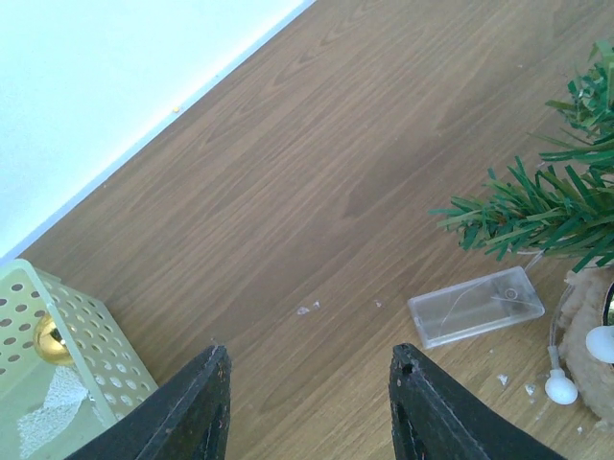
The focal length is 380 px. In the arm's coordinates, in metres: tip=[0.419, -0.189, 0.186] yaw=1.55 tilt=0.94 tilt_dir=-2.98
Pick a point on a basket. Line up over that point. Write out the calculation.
Basket: pixel (118, 382)
Going straight down, the gripper lands at: (374, 403)
Gap right in the picture: about -0.157 m
Gap up in the picture: about 0.012 m
Picture right, in the arm's axes = (cos(yaw), sin(yaw)) = (cos(1.55), sin(1.55)) = (0.021, 1.000)
Picture up, in the arm's axes = (-sin(yaw), cos(yaw)) = (-1.000, 0.021)
Move = gap right * picture right + gap up * picture up = -0.157 * (0.021, 1.000) + 0.012 * (-1.000, 0.021) = (-0.015, -0.157) m
Target = tip + move = (0.419, -0.189) + (-0.015, -0.157) = (0.404, -0.346) m
Length of the move = sqrt((-0.015)^2 + (-0.157)^2) = 0.158 m
Lined up already (within 0.02 m)? 0.158 >= 0.02, so no
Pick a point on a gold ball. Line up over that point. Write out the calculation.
Gold ball: pixel (50, 345)
Going straight down, the gripper lands at: (374, 403)
Gap right in the picture: about -0.232 m
Gap up in the picture: about 0.041 m
Picture right, in the arm's axes = (cos(yaw), sin(yaw)) = (cos(1.55), sin(1.55)) = (0.021, 1.000)
Picture up, in the arm's axes = (-sin(yaw), cos(yaw)) = (-1.000, 0.021)
Move = gap right * picture right + gap up * picture up = -0.232 * (0.021, 1.000) + 0.041 * (-1.000, 0.021) = (-0.046, -0.231) m
Target = tip + move = (0.419, -0.189) + (-0.046, -0.231) = (0.373, -0.420) m
Length of the move = sqrt((-0.046)^2 + (-0.231)^2) = 0.236 m
Lined up already (within 0.02 m)? 0.236 >= 0.02, so no
